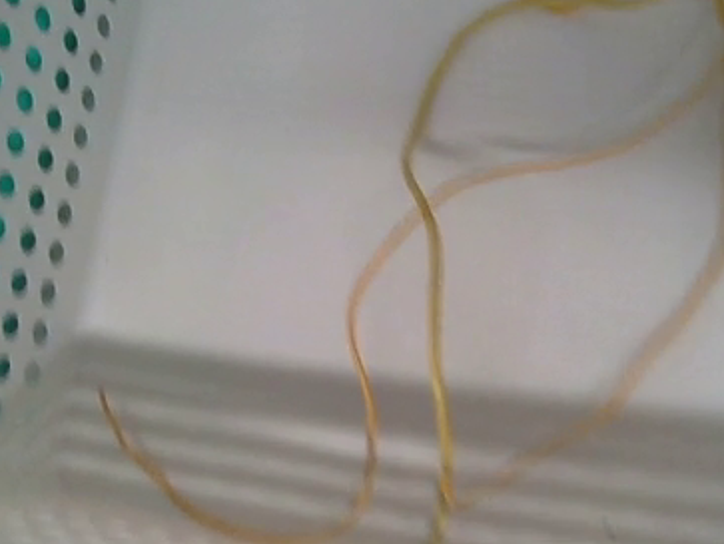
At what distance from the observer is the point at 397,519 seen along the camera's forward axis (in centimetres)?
24.6

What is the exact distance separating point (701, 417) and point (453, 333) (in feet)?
0.254

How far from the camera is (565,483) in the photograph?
23.7 centimetres

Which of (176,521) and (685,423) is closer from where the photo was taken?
(685,423)

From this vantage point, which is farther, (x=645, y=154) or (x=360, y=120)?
(x=360, y=120)

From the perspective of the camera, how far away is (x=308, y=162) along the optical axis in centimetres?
28.2

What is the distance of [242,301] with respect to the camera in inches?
10.84

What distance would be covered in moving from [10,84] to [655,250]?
0.679ft

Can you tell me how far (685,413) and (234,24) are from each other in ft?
0.685

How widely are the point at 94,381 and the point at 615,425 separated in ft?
0.590

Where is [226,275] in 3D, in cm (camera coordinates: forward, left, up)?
(27.9, 4.8, -0.2)

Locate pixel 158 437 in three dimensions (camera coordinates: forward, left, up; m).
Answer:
(0.272, 0.072, -0.059)

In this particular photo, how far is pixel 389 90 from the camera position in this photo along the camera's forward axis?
0.280 meters

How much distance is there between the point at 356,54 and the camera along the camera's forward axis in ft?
0.941

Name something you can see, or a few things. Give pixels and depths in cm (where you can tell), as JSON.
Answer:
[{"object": "yellow-orange cable", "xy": [439, 397]}, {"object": "white basket", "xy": [10, 198], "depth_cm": 24.8}]

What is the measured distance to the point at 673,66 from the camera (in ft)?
0.847

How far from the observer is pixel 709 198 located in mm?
246
